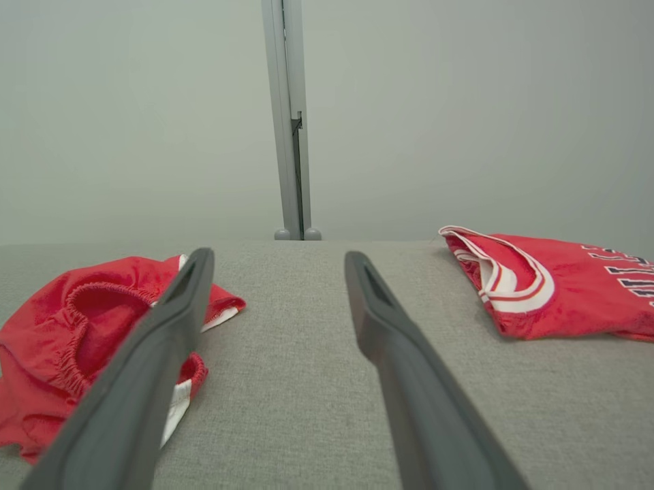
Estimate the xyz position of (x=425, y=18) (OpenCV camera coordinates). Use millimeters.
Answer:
(161, -374, 561)

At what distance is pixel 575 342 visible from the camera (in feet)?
0.97

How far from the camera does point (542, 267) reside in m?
0.35

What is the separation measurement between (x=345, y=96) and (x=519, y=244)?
1.311 ft

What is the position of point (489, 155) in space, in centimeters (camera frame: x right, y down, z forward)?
(30.2, -16.9, 66.3)

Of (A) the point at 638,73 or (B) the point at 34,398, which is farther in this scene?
(A) the point at 638,73

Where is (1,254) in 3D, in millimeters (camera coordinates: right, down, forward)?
(-535, 16, 471)

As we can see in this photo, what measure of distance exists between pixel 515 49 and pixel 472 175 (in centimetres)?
21.8

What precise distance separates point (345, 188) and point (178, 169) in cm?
37.3

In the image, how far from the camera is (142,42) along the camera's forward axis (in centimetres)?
58.8

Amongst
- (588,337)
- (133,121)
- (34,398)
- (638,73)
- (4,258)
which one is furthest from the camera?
(133,121)

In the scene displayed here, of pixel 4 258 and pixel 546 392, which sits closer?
pixel 546 392

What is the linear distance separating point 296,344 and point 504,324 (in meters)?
0.17

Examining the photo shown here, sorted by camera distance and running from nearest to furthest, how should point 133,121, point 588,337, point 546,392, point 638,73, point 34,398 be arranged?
point 34,398
point 546,392
point 588,337
point 638,73
point 133,121

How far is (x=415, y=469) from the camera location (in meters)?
0.06

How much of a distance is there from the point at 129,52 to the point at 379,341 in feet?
2.52

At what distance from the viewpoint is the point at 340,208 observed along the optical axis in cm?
73.5

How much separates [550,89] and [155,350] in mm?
738

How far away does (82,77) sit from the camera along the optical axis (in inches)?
24.47

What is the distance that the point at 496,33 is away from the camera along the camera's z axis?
56.7cm

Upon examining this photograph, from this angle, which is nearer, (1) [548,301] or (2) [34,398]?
(2) [34,398]

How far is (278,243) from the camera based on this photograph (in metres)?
0.47

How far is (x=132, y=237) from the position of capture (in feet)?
2.63
